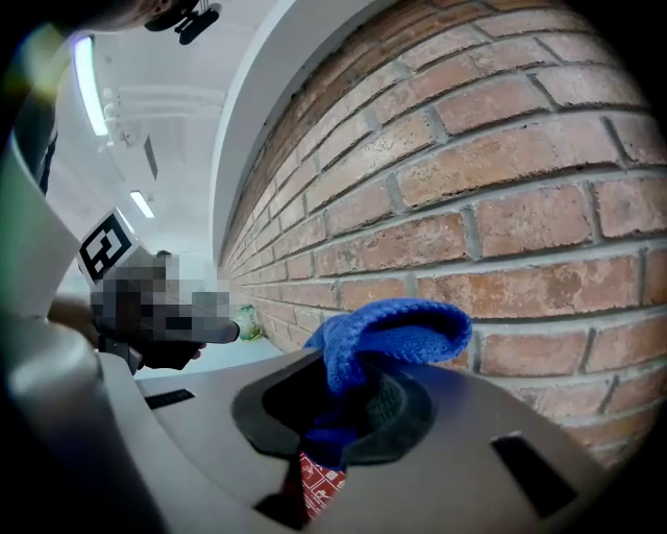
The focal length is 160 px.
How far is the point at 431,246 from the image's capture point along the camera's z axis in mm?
146

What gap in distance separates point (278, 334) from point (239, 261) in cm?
62.9

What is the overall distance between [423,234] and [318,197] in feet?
0.62

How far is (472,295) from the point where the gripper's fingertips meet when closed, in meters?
0.14

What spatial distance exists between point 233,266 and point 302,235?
41.95 inches

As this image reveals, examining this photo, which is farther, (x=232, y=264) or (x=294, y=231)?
(x=232, y=264)

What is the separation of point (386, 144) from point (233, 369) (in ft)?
0.82

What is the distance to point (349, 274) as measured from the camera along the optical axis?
0.767 ft

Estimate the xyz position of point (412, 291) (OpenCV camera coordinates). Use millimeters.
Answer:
(85, 27, 167)

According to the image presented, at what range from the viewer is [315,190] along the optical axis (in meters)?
0.27

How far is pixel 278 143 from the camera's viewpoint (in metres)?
0.36

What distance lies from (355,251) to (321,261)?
0.08 m

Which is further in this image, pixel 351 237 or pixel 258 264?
pixel 258 264

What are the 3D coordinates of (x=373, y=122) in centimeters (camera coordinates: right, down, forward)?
(5.0, -19.5, 16.6)

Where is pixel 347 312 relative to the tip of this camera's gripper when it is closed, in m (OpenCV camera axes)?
(0.025, 0.019, 0.140)

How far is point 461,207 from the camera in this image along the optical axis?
0.12m

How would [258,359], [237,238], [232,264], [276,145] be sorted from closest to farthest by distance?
[276,145] < [258,359] < [237,238] < [232,264]

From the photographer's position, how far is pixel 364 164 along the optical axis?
0.19 metres

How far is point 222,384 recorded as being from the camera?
47 millimetres

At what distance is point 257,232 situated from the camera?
21.48 inches

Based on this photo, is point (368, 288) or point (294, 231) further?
point (294, 231)

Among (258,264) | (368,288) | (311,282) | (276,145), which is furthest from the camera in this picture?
(258,264)

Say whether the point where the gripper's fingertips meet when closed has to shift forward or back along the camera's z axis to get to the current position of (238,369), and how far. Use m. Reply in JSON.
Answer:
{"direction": "back", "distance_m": 0.046}

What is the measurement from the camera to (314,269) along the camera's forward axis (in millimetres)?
300

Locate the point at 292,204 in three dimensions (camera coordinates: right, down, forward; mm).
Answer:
(-99, -140, 334)

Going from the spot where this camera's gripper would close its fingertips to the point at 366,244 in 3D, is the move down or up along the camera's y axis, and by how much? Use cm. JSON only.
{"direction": "up", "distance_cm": 8.3}

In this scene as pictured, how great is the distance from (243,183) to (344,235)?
0.67 m
